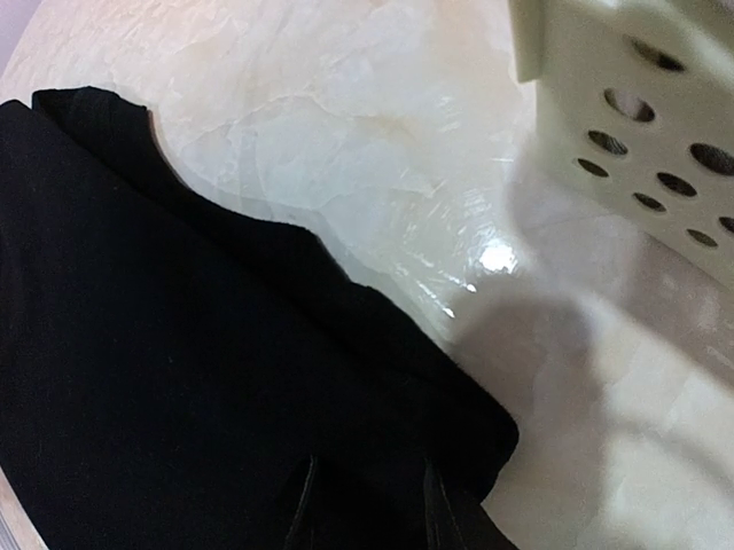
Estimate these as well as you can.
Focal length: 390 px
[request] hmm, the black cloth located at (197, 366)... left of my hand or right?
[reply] Left
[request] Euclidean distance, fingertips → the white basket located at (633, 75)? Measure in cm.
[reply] Approx. 10.0 cm
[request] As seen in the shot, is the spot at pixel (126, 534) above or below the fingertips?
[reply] Below
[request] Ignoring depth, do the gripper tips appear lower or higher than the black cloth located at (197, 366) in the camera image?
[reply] Lower
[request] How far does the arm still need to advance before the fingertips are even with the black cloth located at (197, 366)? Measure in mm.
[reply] Approx. 37 mm
